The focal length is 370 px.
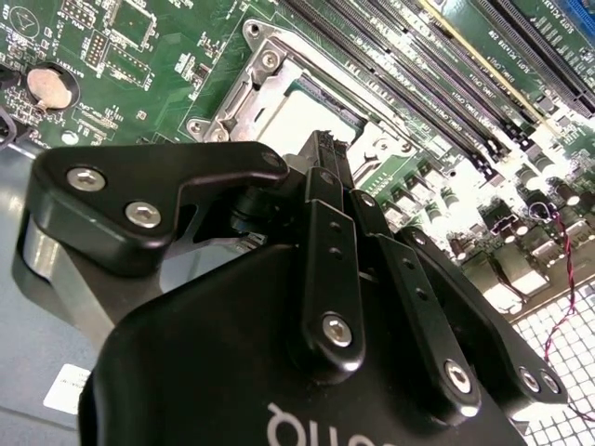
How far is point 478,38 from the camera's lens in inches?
6.34

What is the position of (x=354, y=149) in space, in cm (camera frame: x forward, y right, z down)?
(19.0, 3.0, -3.7)

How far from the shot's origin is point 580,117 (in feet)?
0.597

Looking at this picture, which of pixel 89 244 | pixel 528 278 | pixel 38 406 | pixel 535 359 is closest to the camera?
pixel 89 244

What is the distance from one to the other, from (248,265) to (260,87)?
4.66 inches

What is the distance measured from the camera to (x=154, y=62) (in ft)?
0.569

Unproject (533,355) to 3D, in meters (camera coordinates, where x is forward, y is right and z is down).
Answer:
(0.098, 0.064, 0.036)

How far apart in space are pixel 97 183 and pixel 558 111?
8.02 inches

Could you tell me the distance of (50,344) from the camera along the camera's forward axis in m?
0.147

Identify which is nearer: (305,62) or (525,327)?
(305,62)

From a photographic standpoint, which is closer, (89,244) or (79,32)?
(89,244)

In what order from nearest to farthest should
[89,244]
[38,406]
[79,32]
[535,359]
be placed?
[89,244]
[535,359]
[38,406]
[79,32]

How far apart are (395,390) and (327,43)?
0.146 m

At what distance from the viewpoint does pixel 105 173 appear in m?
0.078

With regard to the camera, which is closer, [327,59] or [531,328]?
[327,59]

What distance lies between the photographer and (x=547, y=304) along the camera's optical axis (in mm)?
211

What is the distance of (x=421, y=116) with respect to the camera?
180 mm

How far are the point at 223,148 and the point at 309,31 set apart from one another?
86 millimetres

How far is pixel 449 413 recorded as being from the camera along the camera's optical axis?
0.224 feet

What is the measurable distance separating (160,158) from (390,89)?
12.4cm

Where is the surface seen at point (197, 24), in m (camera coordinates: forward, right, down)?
(0.163, -0.044, -0.088)

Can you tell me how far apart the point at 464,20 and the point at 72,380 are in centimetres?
21.9

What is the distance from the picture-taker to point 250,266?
83mm
